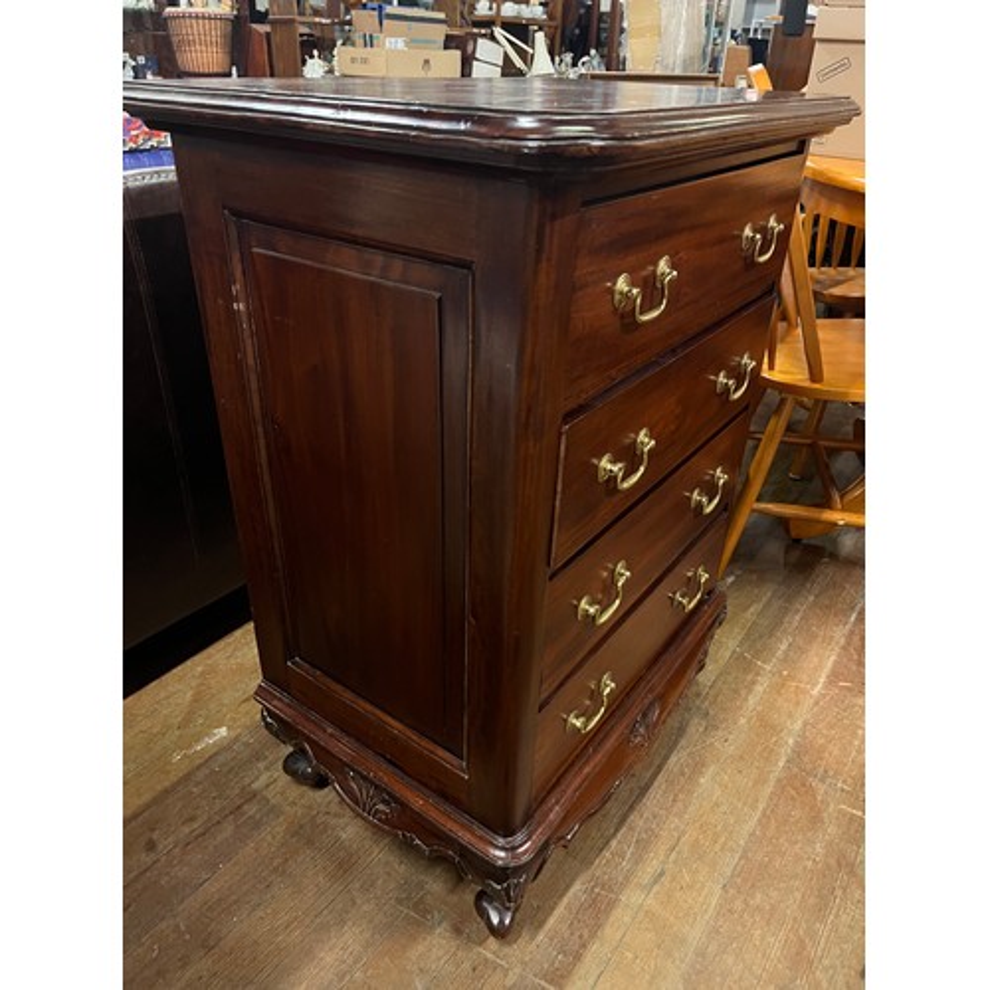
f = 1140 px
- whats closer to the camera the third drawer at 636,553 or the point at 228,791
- I'd say the third drawer at 636,553.
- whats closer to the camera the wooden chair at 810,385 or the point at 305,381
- I'd say the point at 305,381.
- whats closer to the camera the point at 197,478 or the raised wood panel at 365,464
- I'd say the raised wood panel at 365,464.
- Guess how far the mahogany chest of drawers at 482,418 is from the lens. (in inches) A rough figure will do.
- The camera is 45 inches from the mahogany chest of drawers at 482,418.
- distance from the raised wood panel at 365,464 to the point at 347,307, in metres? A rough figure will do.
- That's roughly 0.18 metres.
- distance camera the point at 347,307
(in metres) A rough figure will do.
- I'd estimate 1.17 metres.
